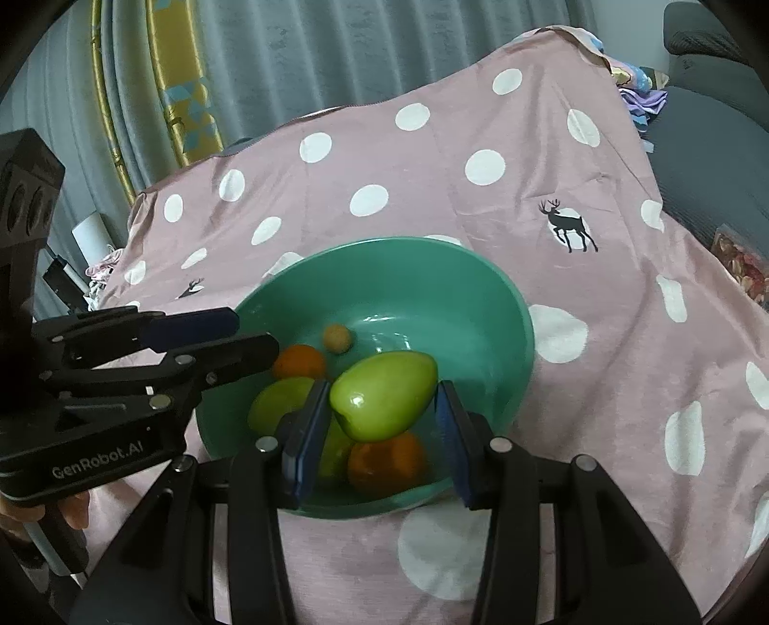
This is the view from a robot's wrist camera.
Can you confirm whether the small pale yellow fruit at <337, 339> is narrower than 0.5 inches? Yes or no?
no

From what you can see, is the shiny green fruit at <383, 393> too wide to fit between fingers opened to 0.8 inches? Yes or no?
yes

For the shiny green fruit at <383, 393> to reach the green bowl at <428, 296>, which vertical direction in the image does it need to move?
up

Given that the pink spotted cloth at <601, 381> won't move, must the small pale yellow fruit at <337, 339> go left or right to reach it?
right

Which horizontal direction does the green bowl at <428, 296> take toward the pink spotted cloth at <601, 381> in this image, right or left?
right

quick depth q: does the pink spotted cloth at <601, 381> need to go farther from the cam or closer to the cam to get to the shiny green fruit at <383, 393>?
closer

